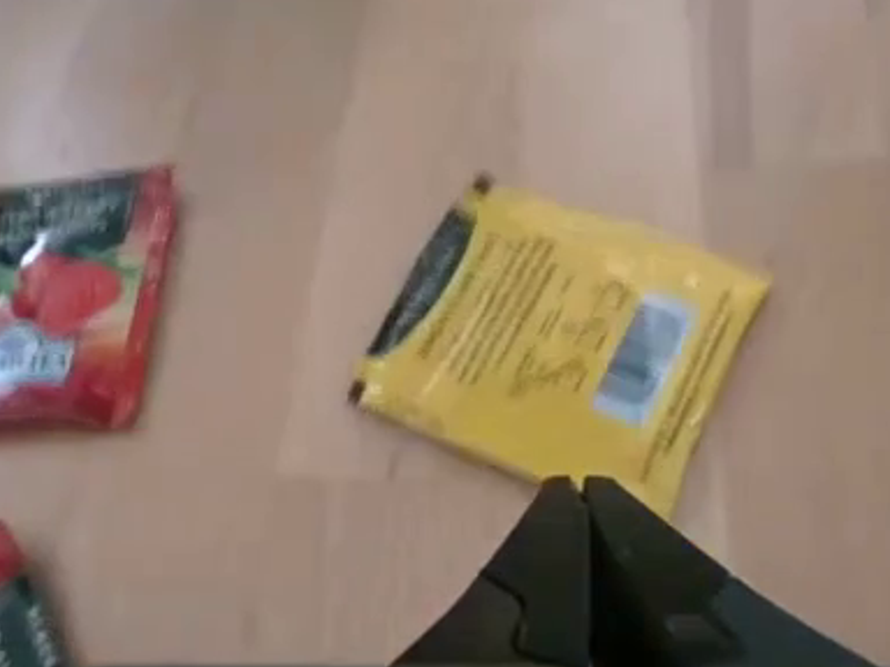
To grasp the yellow tea sachet at x=566, y=323, the gripper must open about 7.5 centimetres.
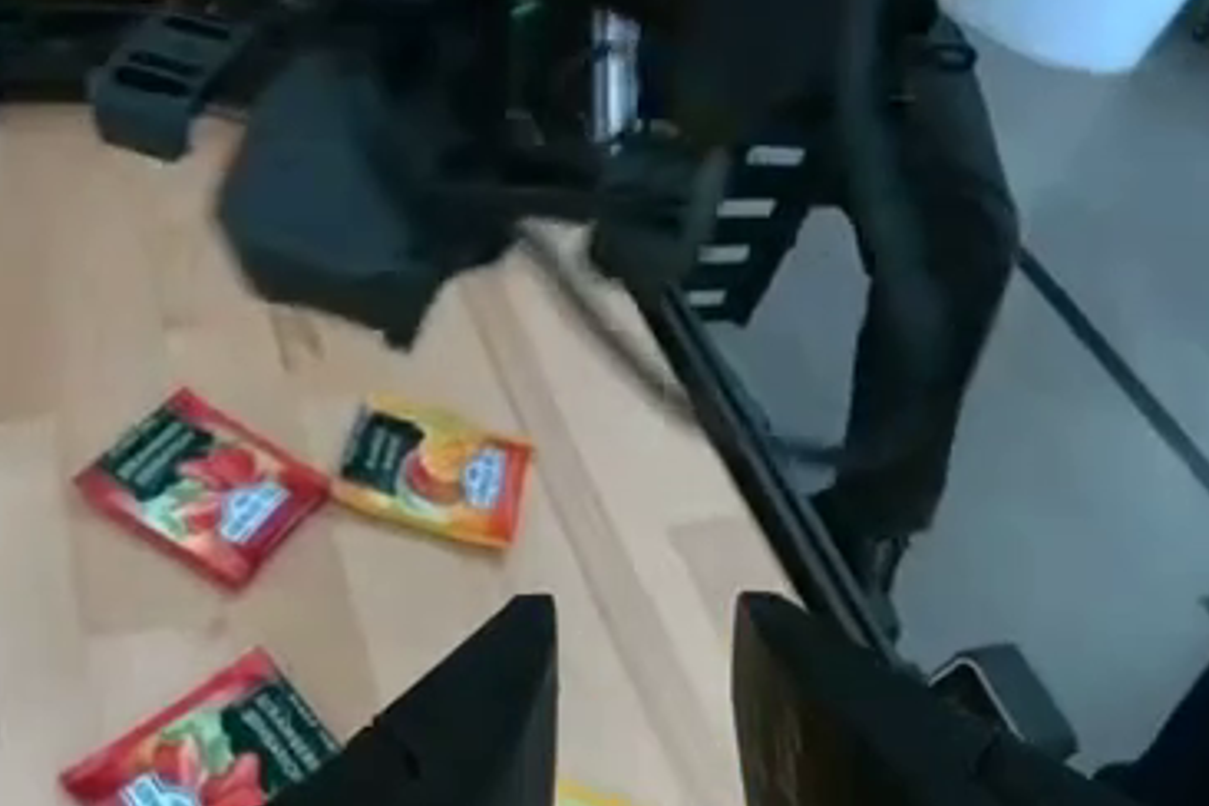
To grasp the red tea sachet at x=193, y=480, the gripper must open about 7.5 centimetres.
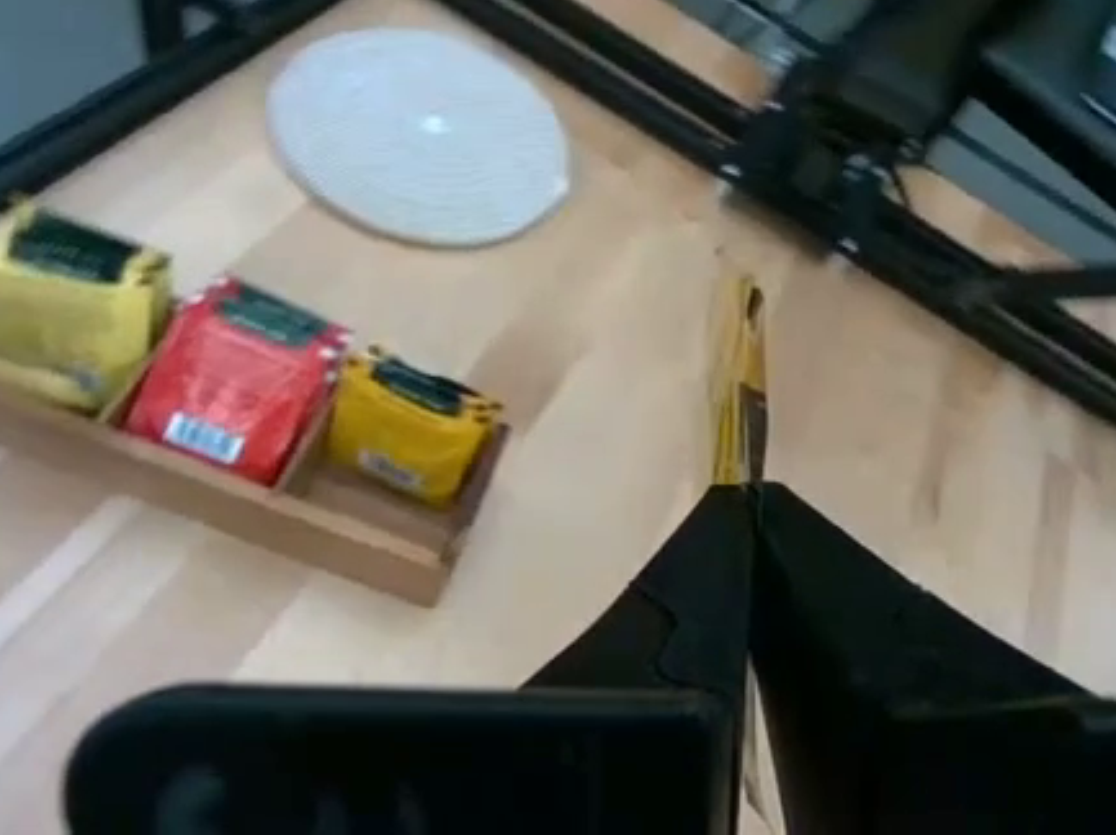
To grasp the red sachet at x=243, y=367, the gripper must open about 6.9 centimetres.
